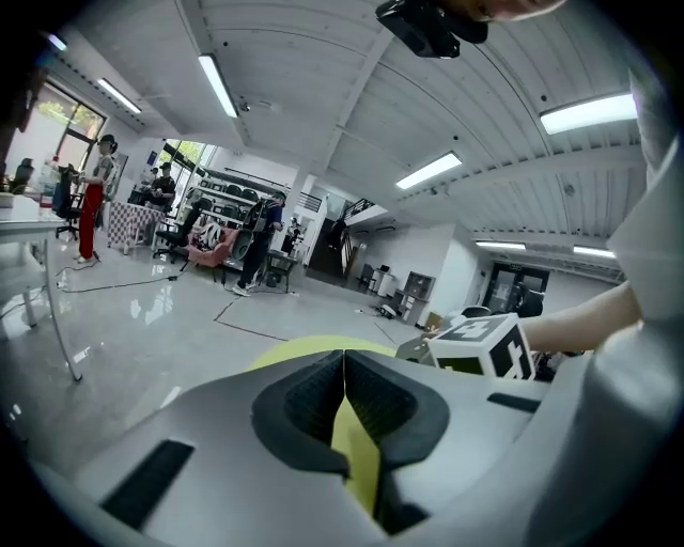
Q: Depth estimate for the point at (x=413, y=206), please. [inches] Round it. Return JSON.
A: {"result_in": 137}
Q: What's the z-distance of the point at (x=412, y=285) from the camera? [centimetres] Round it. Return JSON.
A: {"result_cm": 407}
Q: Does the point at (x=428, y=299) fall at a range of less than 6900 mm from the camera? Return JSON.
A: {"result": true}
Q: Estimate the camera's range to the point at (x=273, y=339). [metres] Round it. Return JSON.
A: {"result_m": 1.40}
